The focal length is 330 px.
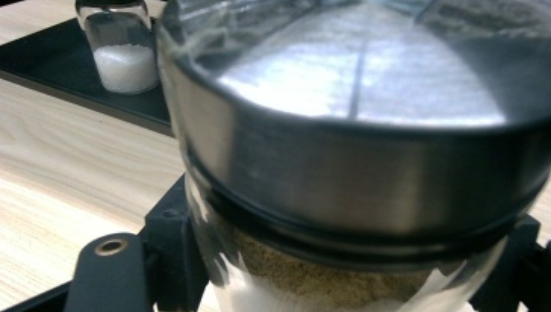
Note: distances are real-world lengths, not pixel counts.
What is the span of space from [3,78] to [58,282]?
0.957 feet

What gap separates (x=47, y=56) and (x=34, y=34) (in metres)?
0.079

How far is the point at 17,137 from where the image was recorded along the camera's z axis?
12.34 inches

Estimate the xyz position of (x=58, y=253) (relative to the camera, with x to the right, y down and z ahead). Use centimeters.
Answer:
(-14.7, 6.6, 22.8)

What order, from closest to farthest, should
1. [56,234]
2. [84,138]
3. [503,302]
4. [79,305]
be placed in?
[79,305], [503,302], [56,234], [84,138]

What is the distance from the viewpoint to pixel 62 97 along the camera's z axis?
14.22 inches

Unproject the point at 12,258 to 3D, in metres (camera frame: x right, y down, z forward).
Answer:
(-0.173, 0.068, 0.224)

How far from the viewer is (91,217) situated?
0.251m

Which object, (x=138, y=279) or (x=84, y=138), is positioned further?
(x=84, y=138)

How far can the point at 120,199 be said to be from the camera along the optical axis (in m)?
0.265

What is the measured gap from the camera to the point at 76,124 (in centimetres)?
33.1

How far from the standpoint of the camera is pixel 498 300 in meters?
0.075

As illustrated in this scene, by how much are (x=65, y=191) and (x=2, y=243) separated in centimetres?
5.2

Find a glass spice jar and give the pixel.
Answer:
(367,167)

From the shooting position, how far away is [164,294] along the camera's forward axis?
0.077 meters

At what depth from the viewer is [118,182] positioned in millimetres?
278

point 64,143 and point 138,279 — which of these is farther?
point 64,143
